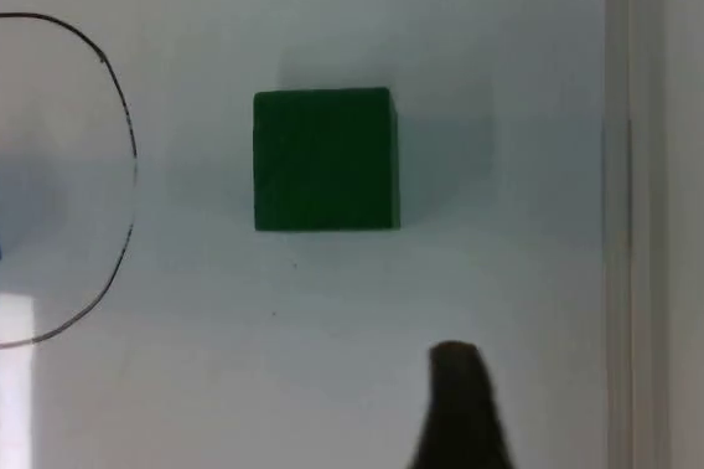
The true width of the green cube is 5.0 cm.
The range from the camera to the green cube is 25.8 cm.
